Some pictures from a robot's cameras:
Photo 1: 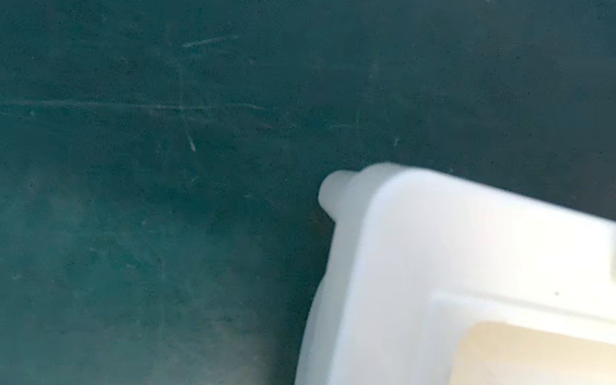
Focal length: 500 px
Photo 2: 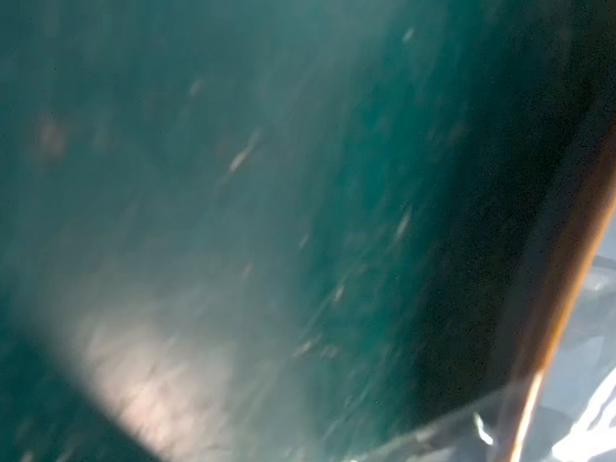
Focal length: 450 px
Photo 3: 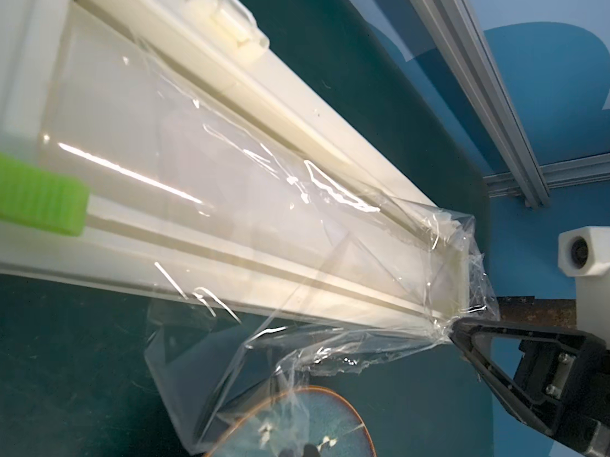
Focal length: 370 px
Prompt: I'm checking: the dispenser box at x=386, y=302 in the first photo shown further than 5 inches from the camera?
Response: No.

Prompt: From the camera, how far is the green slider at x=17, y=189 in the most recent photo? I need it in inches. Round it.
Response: 4 inches.

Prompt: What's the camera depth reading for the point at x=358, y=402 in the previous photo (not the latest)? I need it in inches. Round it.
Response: 4 inches.

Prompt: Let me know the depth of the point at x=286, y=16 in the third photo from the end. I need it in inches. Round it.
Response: 6 inches.

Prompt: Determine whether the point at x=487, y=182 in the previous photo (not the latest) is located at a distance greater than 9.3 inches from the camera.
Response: No.

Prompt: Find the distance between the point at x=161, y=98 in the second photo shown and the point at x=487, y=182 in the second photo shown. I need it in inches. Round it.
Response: 3 inches.

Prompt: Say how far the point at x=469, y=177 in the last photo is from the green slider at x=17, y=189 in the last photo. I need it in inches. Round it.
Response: 23 inches.

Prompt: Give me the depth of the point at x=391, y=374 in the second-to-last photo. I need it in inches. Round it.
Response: 5 inches.

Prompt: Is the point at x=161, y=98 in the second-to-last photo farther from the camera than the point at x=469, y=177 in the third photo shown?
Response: No.

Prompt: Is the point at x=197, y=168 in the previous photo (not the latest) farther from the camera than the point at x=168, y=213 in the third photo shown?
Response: No.

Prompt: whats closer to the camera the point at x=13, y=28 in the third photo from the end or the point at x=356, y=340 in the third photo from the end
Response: The point at x=356, y=340 in the third photo from the end.

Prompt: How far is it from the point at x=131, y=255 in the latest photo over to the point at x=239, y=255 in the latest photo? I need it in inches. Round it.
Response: 2 inches.

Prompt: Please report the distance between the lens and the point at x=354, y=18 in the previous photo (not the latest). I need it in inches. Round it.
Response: 3 inches.

